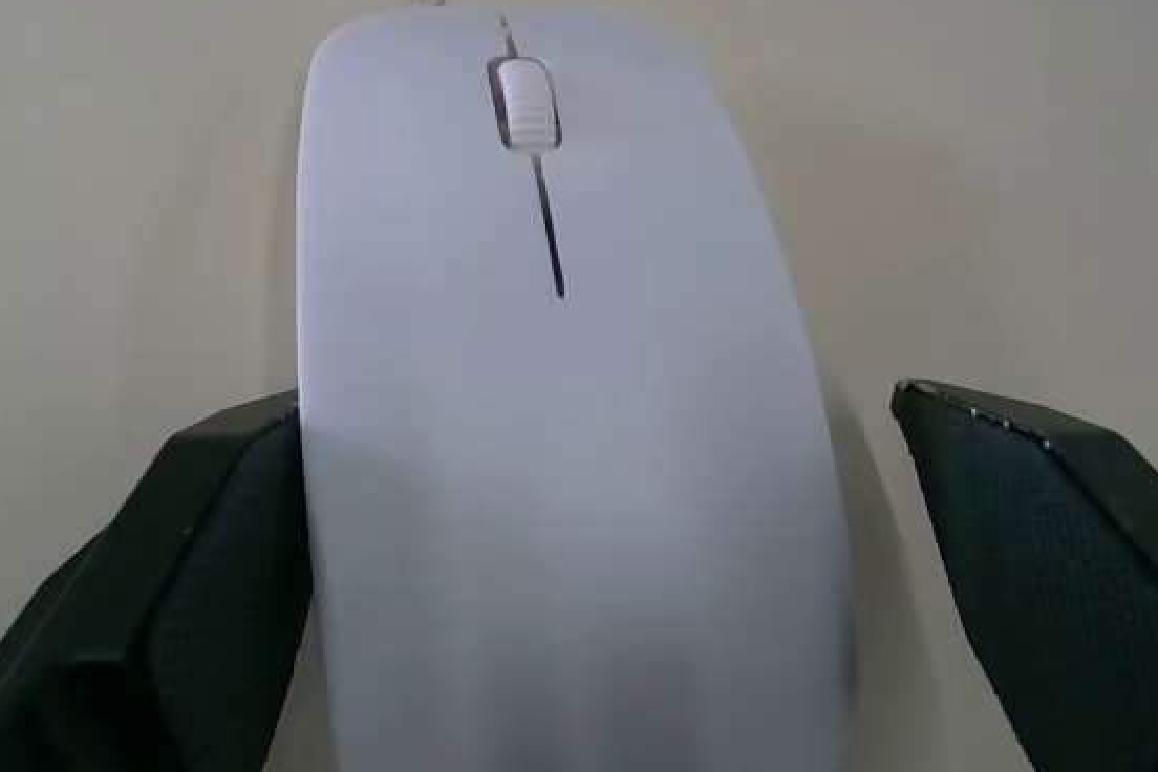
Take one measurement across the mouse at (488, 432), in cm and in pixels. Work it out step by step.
Actual size ≈ 5.6 cm
Opposite edges: (302, 447), (822, 407)
Size in pixels = √((822 − 302)² + (447 − 407)²) = 522 px
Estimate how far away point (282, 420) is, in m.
0.09
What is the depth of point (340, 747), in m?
0.08
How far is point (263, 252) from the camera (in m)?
0.12
